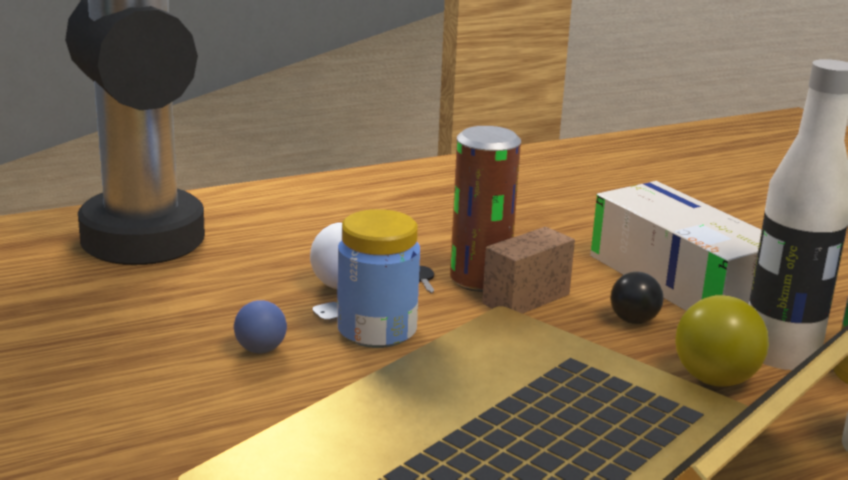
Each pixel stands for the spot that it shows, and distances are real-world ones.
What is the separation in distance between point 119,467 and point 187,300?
23.4cm

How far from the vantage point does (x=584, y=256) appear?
105.3cm

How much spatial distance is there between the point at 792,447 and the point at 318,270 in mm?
396

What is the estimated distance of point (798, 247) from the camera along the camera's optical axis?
837 millimetres

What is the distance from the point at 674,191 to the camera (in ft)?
3.414

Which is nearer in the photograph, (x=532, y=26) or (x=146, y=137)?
(x=146, y=137)

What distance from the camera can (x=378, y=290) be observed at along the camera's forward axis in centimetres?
85.5

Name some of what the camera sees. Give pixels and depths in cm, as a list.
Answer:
- jar (378, 278): 85.1 cm

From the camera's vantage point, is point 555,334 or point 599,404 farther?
point 555,334

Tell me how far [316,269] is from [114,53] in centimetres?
23.9

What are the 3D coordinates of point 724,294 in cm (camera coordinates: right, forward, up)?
(24.2, 92.0, -4.4)

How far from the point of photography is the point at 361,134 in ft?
12.603

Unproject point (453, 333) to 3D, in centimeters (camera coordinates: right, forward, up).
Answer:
(2.3, 88.3, -7.2)

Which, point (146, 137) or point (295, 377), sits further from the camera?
point (146, 137)

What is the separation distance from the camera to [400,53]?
4.831 metres

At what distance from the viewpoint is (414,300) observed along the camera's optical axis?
2.883 feet

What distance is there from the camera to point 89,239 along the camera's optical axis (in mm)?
1000

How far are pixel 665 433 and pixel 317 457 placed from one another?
0.762ft
